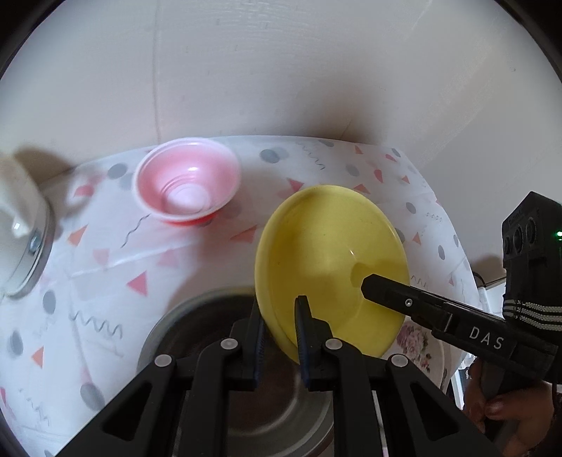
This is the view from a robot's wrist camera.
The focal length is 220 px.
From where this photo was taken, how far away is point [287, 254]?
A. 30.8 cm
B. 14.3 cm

B

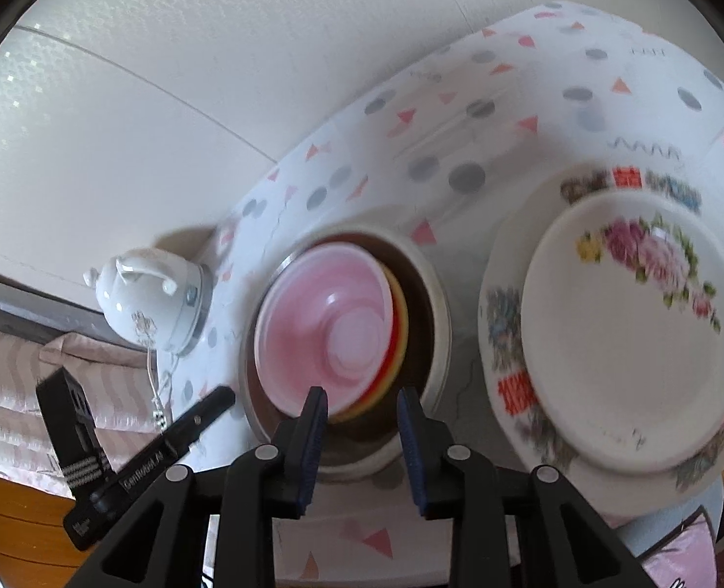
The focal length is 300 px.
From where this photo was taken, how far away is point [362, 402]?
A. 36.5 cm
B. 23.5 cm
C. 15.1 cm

C

